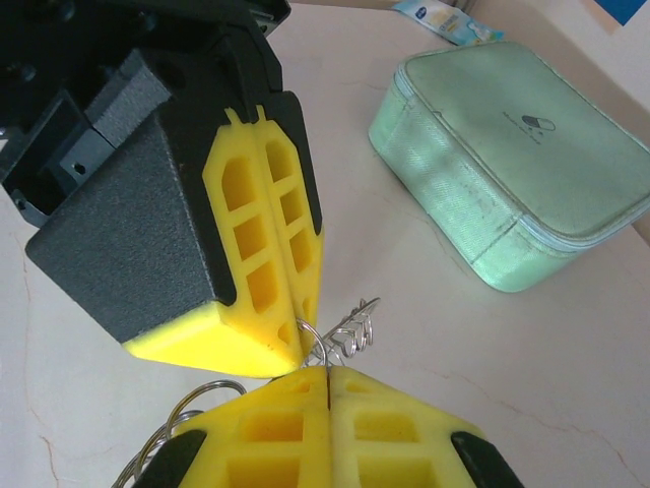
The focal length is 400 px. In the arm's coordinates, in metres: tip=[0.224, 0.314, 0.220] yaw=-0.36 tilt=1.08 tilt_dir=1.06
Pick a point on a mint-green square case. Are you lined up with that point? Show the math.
Mint-green square case: pixel (524, 173)
Going straight down, the gripper lands at: (242, 463)
Error right in the picture ~ 0.217 m
Error up in the picture ~ 0.229 m
Picture right, in the arm's axes = (cos(yaw), sin(yaw)) = (cos(-0.36), sin(-0.36)) = (0.936, -0.352)
Picture up, in the arm's axes = (-sin(yaw), cos(yaw)) = (0.352, 0.936)
Move = error right * picture right + error up * picture up = 0.217 * (0.936, -0.352) + 0.229 * (0.352, 0.936) = (0.284, 0.138) m
Target = tip + move = (0.224, 0.314) + (0.284, 0.138) = (0.508, 0.452) m
Distance to move = sqrt(0.284**2 + 0.138**2) = 0.316 m
Lined up (within 0.02 m)? 0.316 >= 0.02, so no
